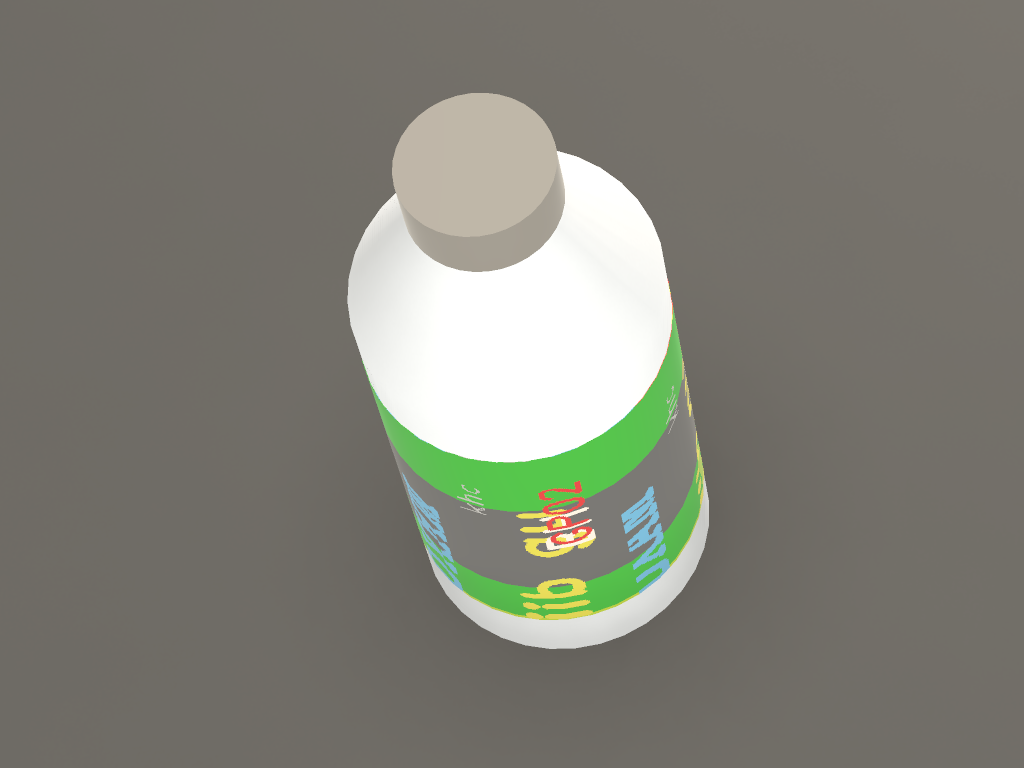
Behind the bottle seen at 530,378, at a greater camera distance, sits the surface at 371,413, by 12.7 cm.
In camera coordinates, the surface at 568,643 has a depth of 85.2 cm.
Of the pair the surface at 530,421 and the surface at 682,288, the one farther out is the surface at 682,288.
Looking through the camera, the surface at 355,369 is about 89.1 cm away.
